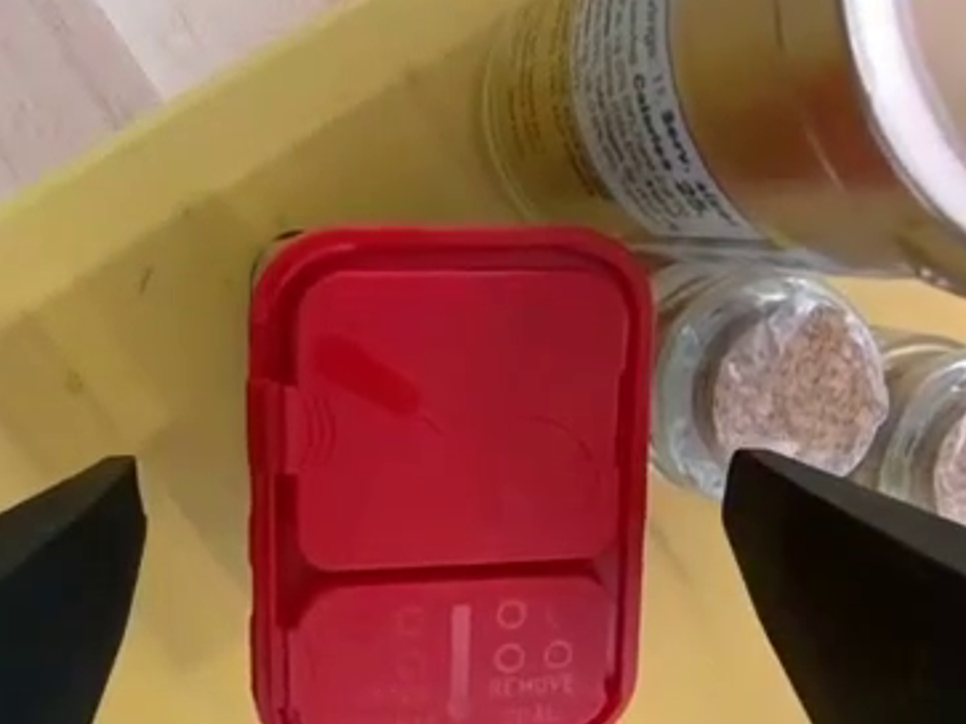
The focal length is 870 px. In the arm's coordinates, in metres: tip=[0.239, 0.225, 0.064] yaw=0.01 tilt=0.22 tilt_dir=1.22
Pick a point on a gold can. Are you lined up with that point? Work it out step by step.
Gold can: pixel (860, 65)
Spot straight below the gripper: (458, 503)
Error right in the image ~ 0.024 m
Error up in the image ~ 0.048 m
Image right, in the arm's axes = (cos(yaw), sin(yaw)) = (cos(0.01), sin(0.01)) = (1.000, 0.010)
Image up, in the arm's axes = (-sin(yaw), cos(yaw)) = (-0.010, 1.000)
Move = error right * image right + error up * image up = 0.024 * (1.000, 0.010) + 0.048 * (-0.010, 1.000) = (0.024, 0.048) m
New position = tip + move = (0.239, 0.225) + (0.024, 0.048) = (0.263, 0.273) m
Length of the move = sqrt(0.024**2 + 0.048**2) = 0.054 m
Lined up (within 0.02 m)? 0.054 >= 0.02, so no
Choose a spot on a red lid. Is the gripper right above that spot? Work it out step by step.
Red lid: pixel (445, 507)
Spot straight below the gripper: (458, 503)
Error right in the image ~ -0.004 m
Error up in the image ~ 0.003 m
Image right, in the arm's axes = (cos(yaw), sin(yaw)) = (cos(0.01), sin(0.01)) = (1.000, 0.010)
Image up, in the arm's axes = (-sin(yaw), cos(yaw)) = (-0.010, 1.000)
Move = error right * image right + error up * image up = -0.004 * (1.000, 0.010) + 0.003 * (-0.010, 1.000) = (-0.004, 0.003) m
New position = tip + move = (0.239, 0.225) + (-0.004, 0.003) = (0.235, 0.228) m
Length of the move = sqrt((-0.004)**2 + 0.003**2) = 0.005 m
Lined up (within 0.02 m)? 0.005 < 0.02, so yes
